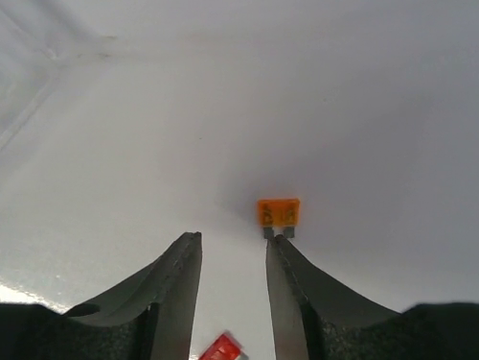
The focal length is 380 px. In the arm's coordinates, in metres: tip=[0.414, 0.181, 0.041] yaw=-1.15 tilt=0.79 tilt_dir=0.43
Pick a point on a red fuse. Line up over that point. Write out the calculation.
Red fuse: at (225, 352)
Going straight down, the gripper lands at: (229, 229)
Gap right in the image: about -0.002 m
Gap up in the image: about -0.061 m
Image right, in the arm's axes = (cos(yaw), sin(yaw)) = (cos(-1.15), sin(-1.15)) = (0.408, -0.913)
Image up, in the arm's axes = (-sin(yaw), cos(yaw)) = (0.913, 0.408)
Move = gap right * image right + gap up * image up = -0.002 * (0.408, -0.913) + (-0.061) * (0.913, 0.408) = (-0.057, -0.023) m
Target = tip + move = (0.414, 0.181) + (-0.057, -0.023) = (0.357, 0.158) m
Length of the move = sqrt((-0.057)^2 + (-0.023)^2) = 0.061 m
Lined up already (within 0.02 m)? 0.061 >= 0.02, so no
